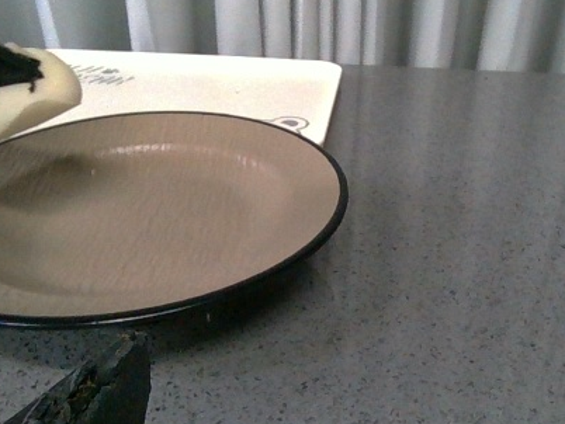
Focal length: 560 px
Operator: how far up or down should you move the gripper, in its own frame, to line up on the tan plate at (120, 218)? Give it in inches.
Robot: 3.5 in down
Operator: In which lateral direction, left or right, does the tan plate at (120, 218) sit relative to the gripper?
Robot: left
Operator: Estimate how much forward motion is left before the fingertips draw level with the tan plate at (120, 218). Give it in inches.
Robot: about 8.2 in
